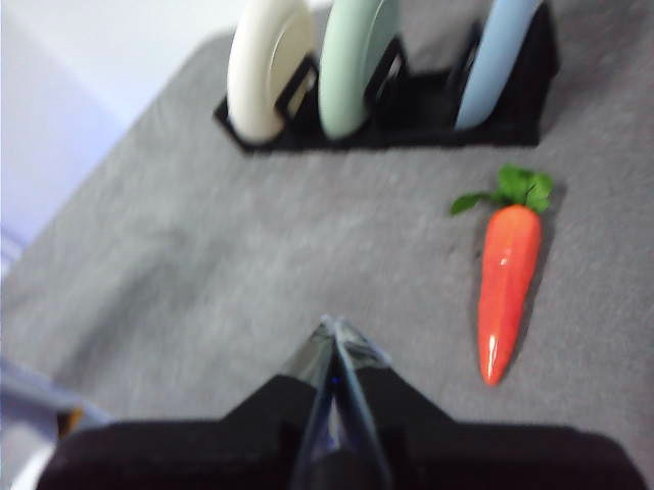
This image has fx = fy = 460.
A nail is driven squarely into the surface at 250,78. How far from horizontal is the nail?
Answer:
12 deg
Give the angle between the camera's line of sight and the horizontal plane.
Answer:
44 deg
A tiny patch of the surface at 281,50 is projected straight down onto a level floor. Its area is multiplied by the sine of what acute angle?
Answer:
27 deg
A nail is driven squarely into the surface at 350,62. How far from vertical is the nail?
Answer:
75 deg
